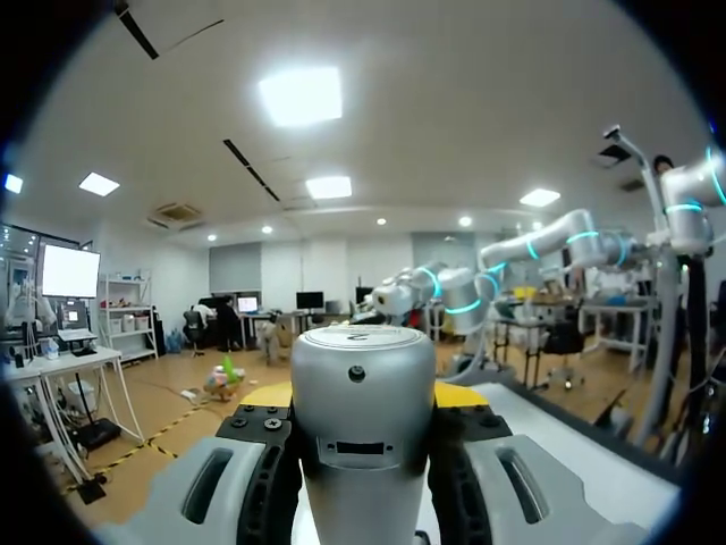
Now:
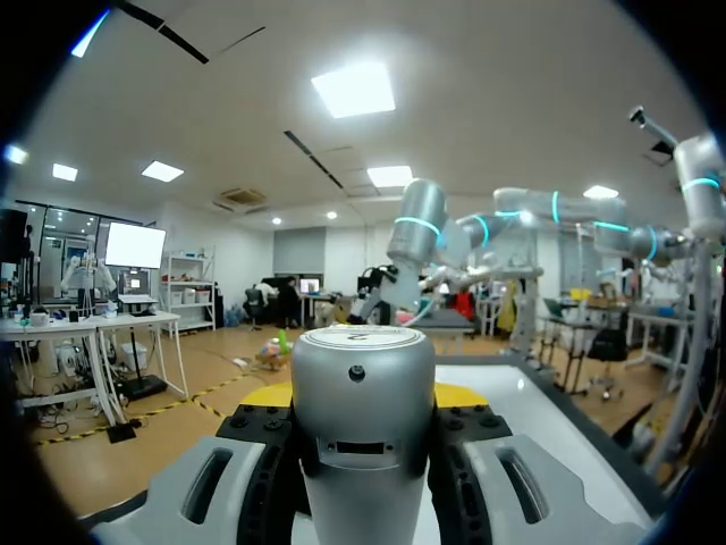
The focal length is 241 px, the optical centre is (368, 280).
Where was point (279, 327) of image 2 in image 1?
[221, 351]
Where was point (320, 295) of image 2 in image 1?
[259, 314]
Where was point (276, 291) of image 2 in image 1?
[214, 312]
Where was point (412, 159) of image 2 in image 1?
[353, 169]
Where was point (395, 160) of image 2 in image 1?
[335, 171]
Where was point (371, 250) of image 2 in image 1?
[308, 264]
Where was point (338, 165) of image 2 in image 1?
[276, 176]
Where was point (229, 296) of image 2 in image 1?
[168, 321]
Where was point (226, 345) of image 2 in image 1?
[171, 376]
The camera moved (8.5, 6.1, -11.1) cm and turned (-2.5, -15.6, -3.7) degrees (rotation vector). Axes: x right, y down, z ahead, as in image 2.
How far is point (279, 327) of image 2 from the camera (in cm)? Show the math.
Match in image 1: (221, 351)
Lens distortion: too large to triangulate
Estimated depth: about 511.0 cm
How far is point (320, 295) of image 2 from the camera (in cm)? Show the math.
Match in image 1: (259, 314)
Lens distortion: too large to triangulate
Estimated depth: about 537.4 cm
